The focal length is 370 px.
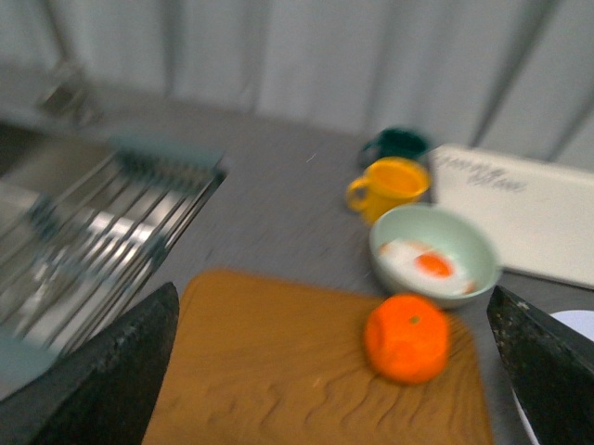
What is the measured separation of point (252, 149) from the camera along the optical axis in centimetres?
63.2

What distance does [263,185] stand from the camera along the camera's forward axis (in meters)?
0.557

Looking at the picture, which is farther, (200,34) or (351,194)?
(200,34)

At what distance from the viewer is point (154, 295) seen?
0.298 feet

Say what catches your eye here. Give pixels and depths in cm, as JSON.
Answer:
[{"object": "dish rack", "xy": [83, 232], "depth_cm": 51.1}, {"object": "orange", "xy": [406, 338], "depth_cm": 30.2}]

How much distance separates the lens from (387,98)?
0.630 metres

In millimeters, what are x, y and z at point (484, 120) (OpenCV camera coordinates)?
(317, -182, 620)

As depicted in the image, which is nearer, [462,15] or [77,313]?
[77,313]

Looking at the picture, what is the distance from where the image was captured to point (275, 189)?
55.0 cm

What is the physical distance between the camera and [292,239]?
472mm

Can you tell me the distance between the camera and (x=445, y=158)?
63.2 cm

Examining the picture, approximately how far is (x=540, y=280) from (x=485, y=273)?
0.117 meters

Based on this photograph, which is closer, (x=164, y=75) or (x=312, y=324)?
(x=312, y=324)

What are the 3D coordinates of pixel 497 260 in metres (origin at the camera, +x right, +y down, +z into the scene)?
(0.212, 0.035, 0.389)

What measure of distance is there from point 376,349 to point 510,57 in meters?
0.493

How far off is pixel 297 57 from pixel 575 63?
41.1cm

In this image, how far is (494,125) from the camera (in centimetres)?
60.3

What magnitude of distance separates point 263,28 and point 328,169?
0.860ft
